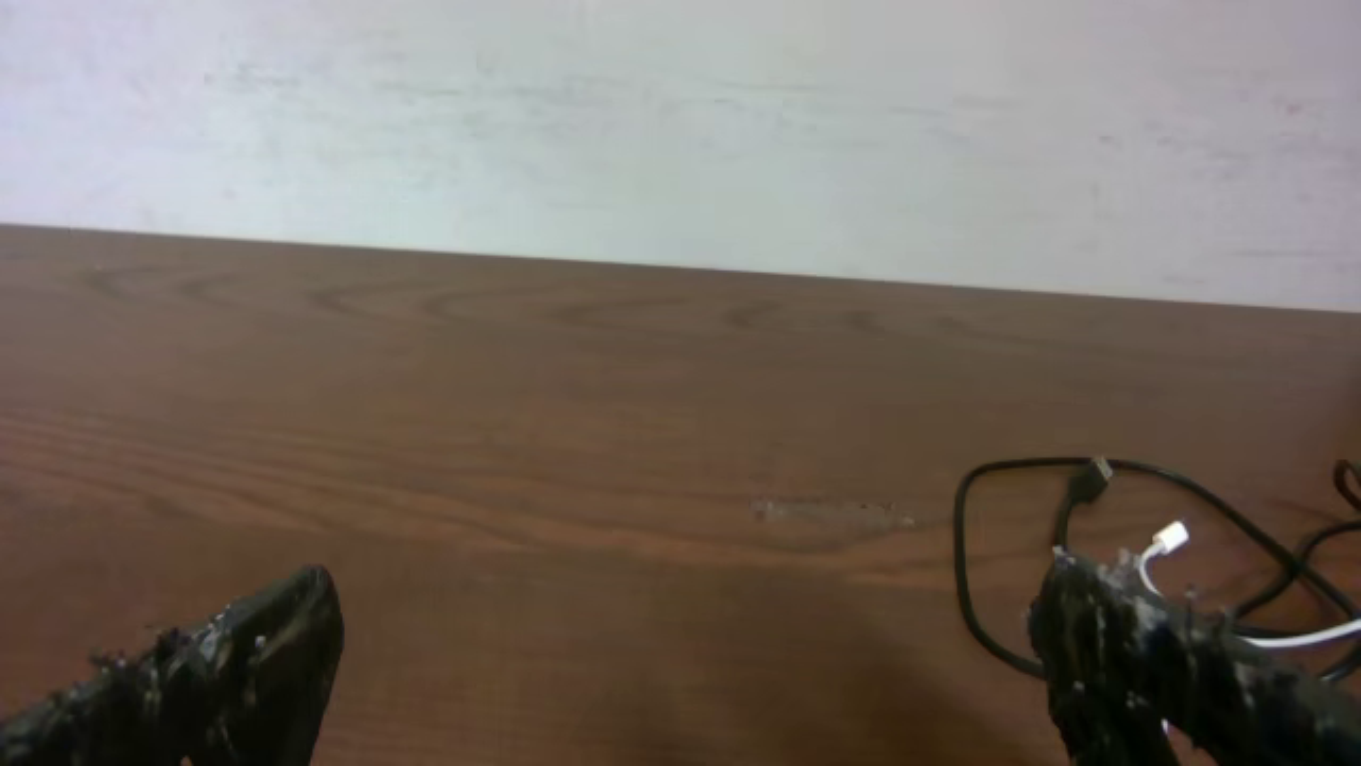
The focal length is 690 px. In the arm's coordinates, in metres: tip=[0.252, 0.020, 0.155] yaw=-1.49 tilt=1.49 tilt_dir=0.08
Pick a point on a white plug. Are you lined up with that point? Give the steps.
White plug: pixel (1162, 541)
Going straight down, the gripper lands: below the image
Gap right in the image: about 0.246 m
Gap up in the image: about 0.195 m
Image right, in the arm's axes = (cos(yaw), sin(yaw)) = (cos(-1.49), sin(-1.49)) = (0.081, -0.997)
Image up, in the arm's axes = (-sin(yaw), cos(yaw)) = (0.997, 0.081)
Move = gap right * image right + gap up * image up = 0.246 * (0.081, -0.997) + 0.195 * (0.997, 0.081) = (0.214, -0.229) m
Target = tip + move = (0.252, 0.020) + (0.214, -0.229) = (0.466, -0.209) m
Distance to move = sqrt(0.214^2 + (-0.229)^2) = 0.313 m
Lined up (within 0.02 m)? 0.313 >= 0.02, so no
